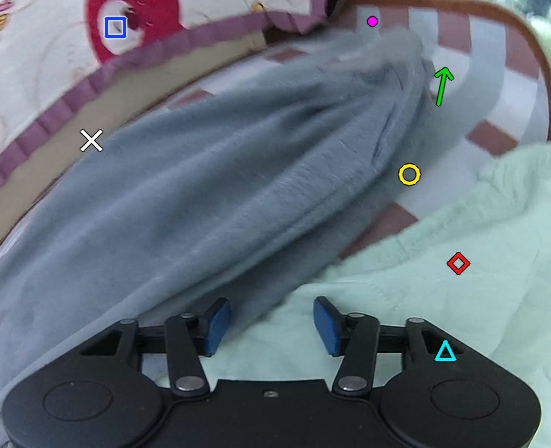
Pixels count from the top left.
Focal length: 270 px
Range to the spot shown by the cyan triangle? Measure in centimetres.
About 6.8 centimetres.
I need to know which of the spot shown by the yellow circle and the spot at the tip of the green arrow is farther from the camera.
The spot at the tip of the green arrow.
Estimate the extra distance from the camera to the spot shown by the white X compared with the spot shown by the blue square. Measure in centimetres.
About 12.5 centimetres.
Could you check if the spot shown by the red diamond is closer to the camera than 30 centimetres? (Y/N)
Y.
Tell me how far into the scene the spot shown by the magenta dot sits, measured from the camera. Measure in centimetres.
About 40.8 centimetres.
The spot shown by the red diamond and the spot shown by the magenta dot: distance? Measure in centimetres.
About 49.9 centimetres.
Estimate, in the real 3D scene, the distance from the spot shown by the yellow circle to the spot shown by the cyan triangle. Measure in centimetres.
About 17.6 centimetres.
